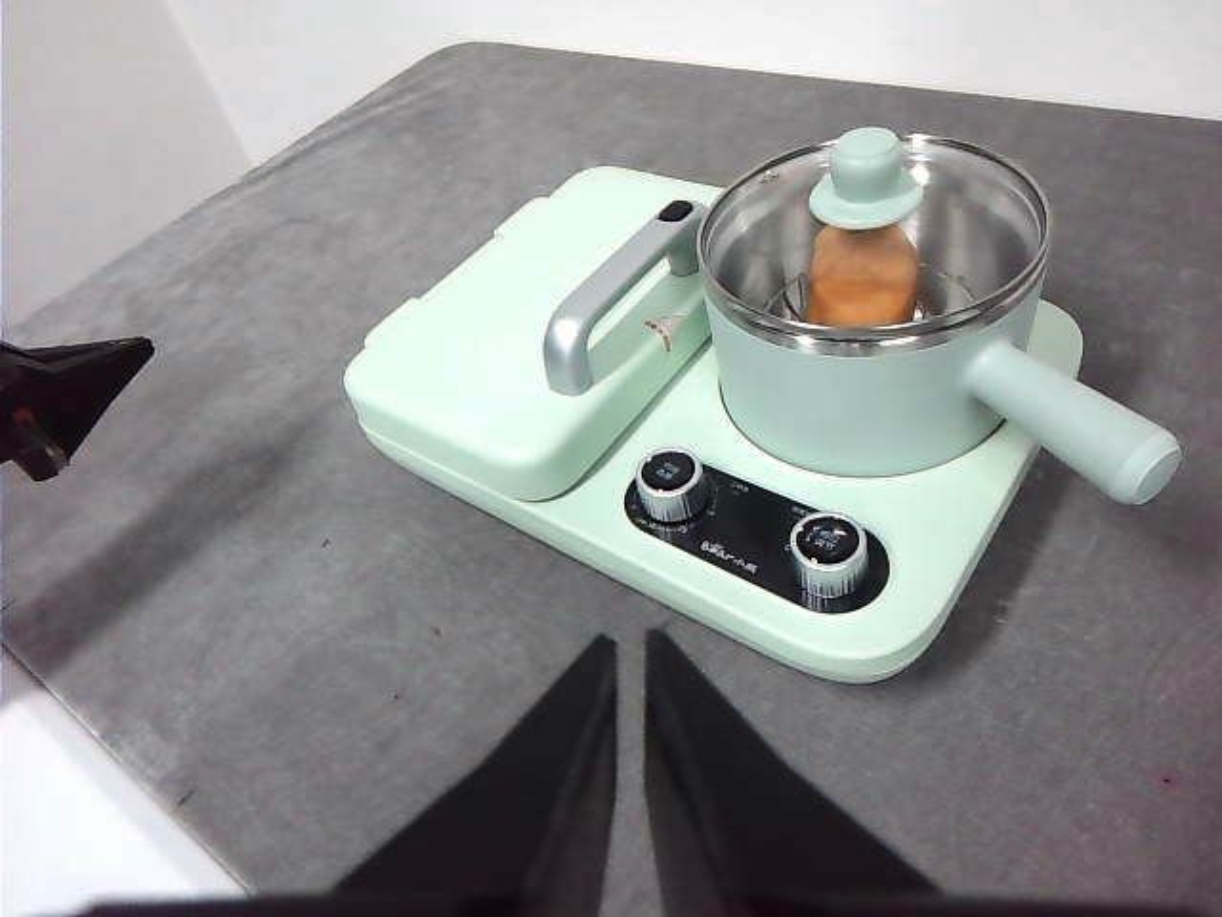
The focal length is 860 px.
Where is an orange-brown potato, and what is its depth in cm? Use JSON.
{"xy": [863, 268], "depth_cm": 39.3}
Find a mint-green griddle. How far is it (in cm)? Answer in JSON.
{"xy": [451, 392], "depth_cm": 46.8}
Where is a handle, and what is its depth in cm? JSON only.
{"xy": [669, 234], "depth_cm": 46.1}
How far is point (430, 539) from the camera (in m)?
0.517
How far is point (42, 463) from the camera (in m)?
0.454
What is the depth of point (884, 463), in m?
0.407
